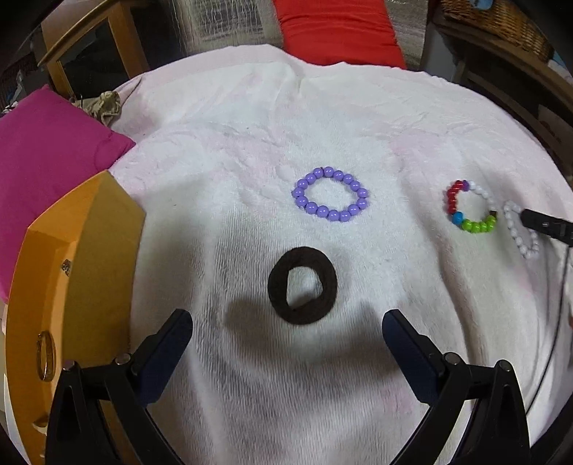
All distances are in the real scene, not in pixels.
The segment joining pixel <255, 155> and pixel <380, 249> has a length of 14.0 cm.
Measured from the camera, pixel <255, 155> is 20.3 cm away.
The depth of pixel <160, 109> is 35.6 cm.
distance from pixel <338, 313> to pixel <226, 185> is roughly 13.5 cm
The 3D distance between pixel <251, 346> and pixel <321, 155> comes to 16.8 cm.
